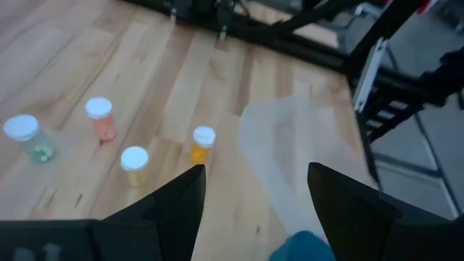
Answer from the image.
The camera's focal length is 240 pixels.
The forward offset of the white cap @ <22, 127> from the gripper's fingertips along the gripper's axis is 11.8 cm.
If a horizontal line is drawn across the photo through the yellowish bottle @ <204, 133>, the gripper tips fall below it.
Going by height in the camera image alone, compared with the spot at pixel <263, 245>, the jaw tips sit higher.
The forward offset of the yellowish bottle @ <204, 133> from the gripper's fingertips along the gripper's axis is 17.1 cm.
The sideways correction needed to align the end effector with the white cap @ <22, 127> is 21.9 cm left.
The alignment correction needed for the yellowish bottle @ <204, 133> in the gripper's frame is 4.7 cm left and 4.2 cm down.
